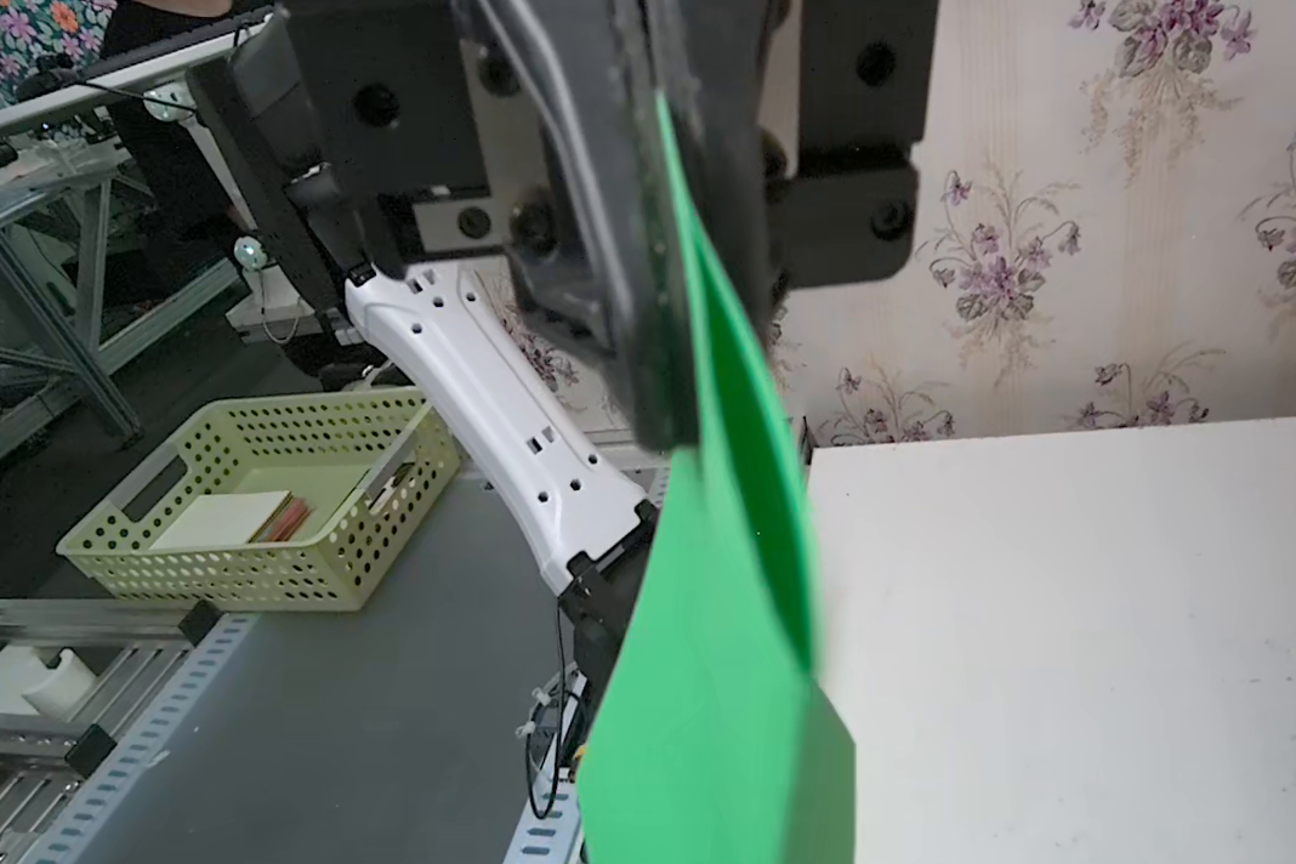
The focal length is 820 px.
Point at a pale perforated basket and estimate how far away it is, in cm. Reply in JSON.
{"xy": [335, 430], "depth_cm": 84.2}
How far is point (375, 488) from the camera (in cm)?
70.6
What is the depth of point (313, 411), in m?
0.840
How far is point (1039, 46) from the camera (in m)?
0.562
